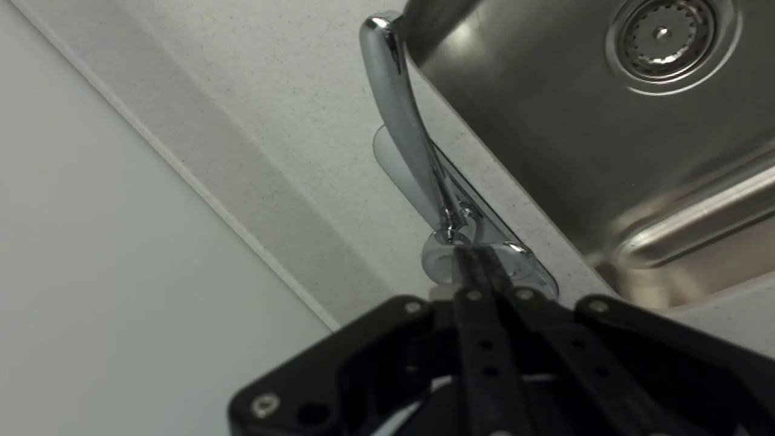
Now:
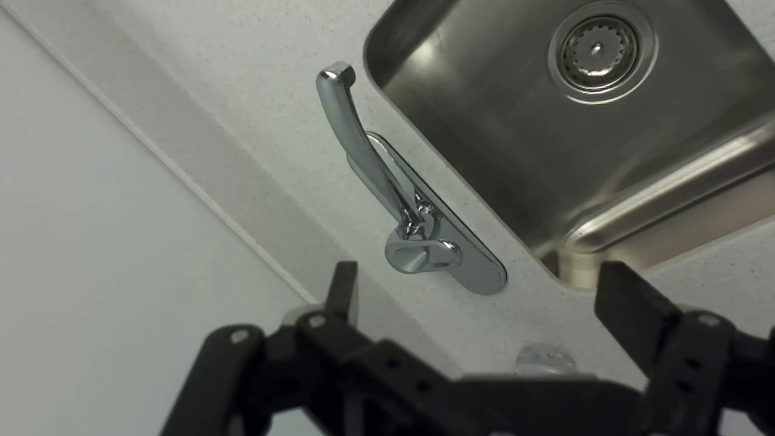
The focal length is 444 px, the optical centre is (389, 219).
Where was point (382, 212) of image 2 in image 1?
[411, 216]
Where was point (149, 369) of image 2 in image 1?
[129, 403]
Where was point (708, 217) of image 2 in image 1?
out of view
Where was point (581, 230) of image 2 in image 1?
[635, 241]
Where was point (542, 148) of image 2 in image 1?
[592, 147]
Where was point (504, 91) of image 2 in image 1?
[551, 80]
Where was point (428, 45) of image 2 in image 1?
[466, 27]
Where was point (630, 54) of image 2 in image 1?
[704, 38]
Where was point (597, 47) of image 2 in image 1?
[663, 30]
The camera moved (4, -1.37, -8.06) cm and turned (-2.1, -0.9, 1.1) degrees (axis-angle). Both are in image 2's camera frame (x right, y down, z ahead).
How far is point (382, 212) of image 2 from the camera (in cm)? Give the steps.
Same point in image 1: (411, 216)
Lens distortion: small
With the camera's turn undone = (411, 216) rotated by (2.1, 0.9, -1.1) degrees = (418, 199)
Shift in x = 418 − 382 = 36 px
Pixels from centre = 418 − 389 = 29 px
Depth = (focal length × move right − pixels from centre × move ahead) / shift = (444 × 4 − 29 × (-8.06)) / 36 = (1776 − (-233.74)) / 36 = 2009.74 / 36 = 55.8 cm
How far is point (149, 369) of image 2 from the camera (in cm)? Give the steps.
Same point in image 1: (129, 403)
Lens distortion: small
With the camera's turn undone = (129, 403) rotated by (2.1, 0.9, -1.1) degrees = (145, 387)
Shift in y = 387 − 369 = 18 px
Pixels from centre = 387 − 219 = 168 px
Depth = (focal length × move down − pixels from centre × move ahead) / shift = (444 × (-1.37) − 168 × (-8.06)) / 18 = (-608.28 − (-1354.08)) / 18 = 745.8 / 18 = 41.4 cm
